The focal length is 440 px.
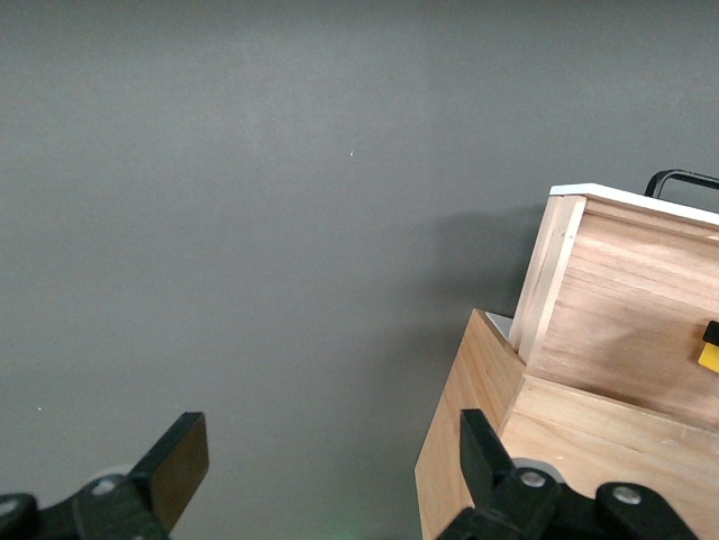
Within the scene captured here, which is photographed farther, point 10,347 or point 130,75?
point 10,347

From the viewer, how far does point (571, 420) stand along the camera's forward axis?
37.3 centimetres

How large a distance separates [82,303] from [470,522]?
0.655 meters

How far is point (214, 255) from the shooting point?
0.574 m

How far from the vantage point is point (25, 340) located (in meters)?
0.613

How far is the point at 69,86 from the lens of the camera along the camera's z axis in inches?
21.03

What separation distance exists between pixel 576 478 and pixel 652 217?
0.240 meters

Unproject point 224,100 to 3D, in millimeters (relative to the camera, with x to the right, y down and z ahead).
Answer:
(-170, -213, 531)

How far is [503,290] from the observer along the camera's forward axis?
0.570m

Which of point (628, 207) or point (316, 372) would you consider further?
point (316, 372)

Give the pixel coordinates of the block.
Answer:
[710, 348]

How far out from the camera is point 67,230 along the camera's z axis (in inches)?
22.62

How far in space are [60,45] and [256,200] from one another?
0.297 metres

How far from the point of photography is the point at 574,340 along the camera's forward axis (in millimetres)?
457

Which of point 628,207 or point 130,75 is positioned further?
point 130,75

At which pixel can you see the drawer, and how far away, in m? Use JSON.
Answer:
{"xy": [629, 316], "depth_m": 0.445}

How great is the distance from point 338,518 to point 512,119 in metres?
0.612

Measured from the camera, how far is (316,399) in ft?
2.017

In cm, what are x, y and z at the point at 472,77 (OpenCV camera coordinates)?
(13.0, -23.5, 51.4)
